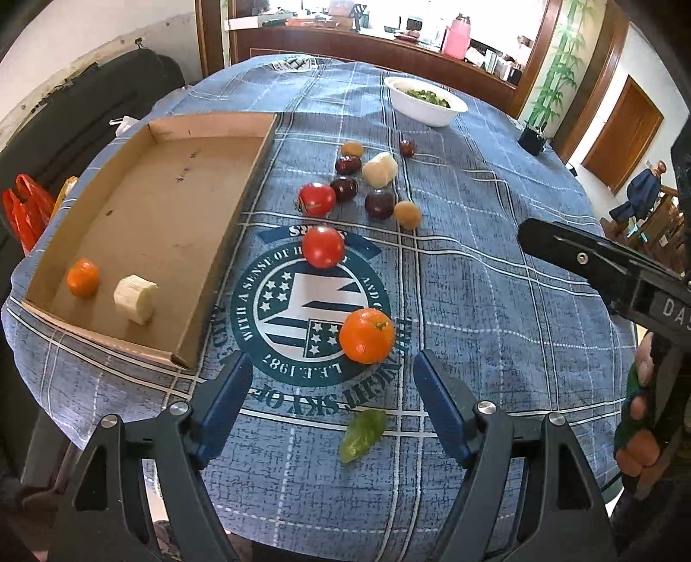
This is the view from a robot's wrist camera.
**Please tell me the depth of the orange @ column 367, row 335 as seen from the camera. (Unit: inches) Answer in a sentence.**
The orange @ column 367, row 335 lies at roughly 6.3 inches from the camera.

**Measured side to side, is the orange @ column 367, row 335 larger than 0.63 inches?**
yes

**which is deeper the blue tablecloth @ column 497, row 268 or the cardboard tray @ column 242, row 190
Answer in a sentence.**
Seen from the camera, of the blue tablecloth @ column 497, row 268 and the cardboard tray @ column 242, row 190 the further one is the blue tablecloth.

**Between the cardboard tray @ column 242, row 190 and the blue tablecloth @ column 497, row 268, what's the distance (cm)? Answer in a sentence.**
In the real scene, the cardboard tray @ column 242, row 190 and the blue tablecloth @ column 497, row 268 are separated by 25.0 centimetres, point to point.

